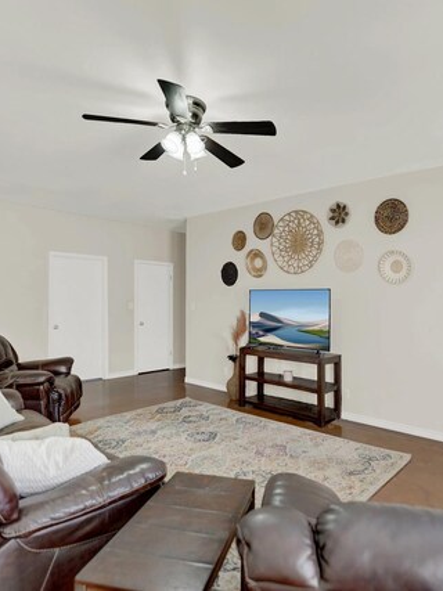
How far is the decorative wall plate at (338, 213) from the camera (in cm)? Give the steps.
Endpoints: (338, 201), (338, 227)
True size ≈ 28.8 cm
Size in the image = 227 - 201 = 26 px
Focal length ≈ 370 px
Distance from the camera = focal length * true size / size in the image = 370 * 28.8 / 26 = 409.8 cm
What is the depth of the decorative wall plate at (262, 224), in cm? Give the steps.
Endpoints: (263, 211), (263, 240)
True size ≈ 36.9 cm
Size in the image = 240 - 211 = 29 px
Distance from the camera = focal length * true size / size in the image = 370 * 36.9 / 29 = 470.8 cm
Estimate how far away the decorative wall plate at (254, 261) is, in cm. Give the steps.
Endpoints: (256, 248), (256, 278)
True size ≈ 39.2 cm
Size in the image = 278 - 248 = 30 px
Distance from the camera = focal length * true size / size in the image = 370 * 39.2 / 30 = 483.5 cm
